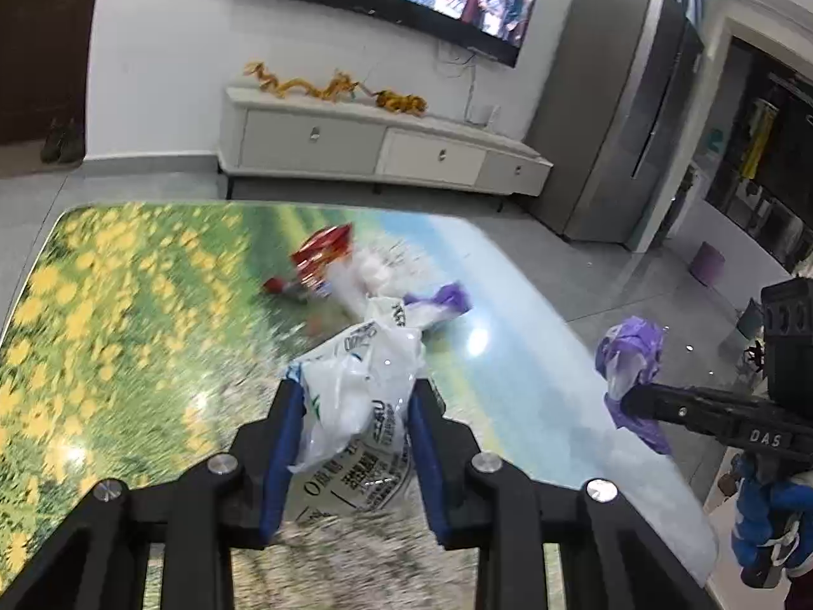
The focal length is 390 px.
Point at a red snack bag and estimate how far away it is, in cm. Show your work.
Location: (330, 242)
Opposite edges: (299, 280), (343, 225)
Size in pixels = √((343 − 299)² + (280 − 225)²) = 70 px
Real size ≈ 6.2 cm
Distance from the camera = focal length × real size / size in pixels = 390 × 6.2 / 70 = 34.5 cm
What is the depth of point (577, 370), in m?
0.363
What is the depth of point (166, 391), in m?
0.238
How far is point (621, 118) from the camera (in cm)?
161.4
